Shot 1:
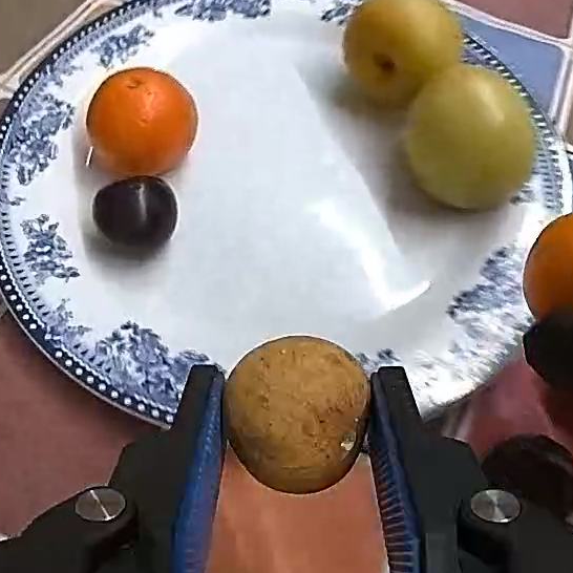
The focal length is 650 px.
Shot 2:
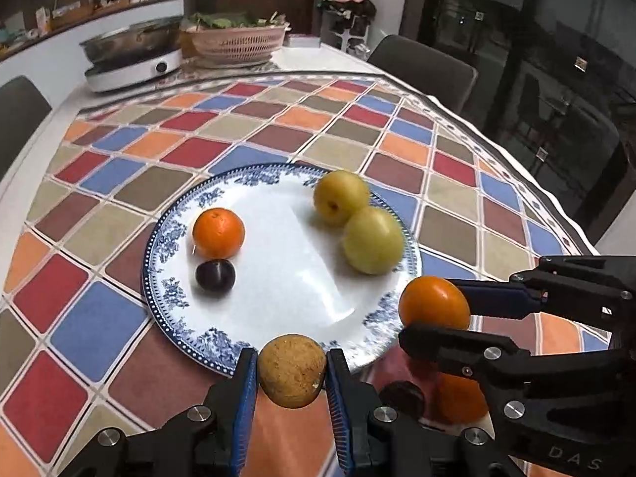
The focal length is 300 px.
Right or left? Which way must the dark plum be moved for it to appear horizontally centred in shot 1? right
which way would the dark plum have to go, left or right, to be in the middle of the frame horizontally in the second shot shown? right
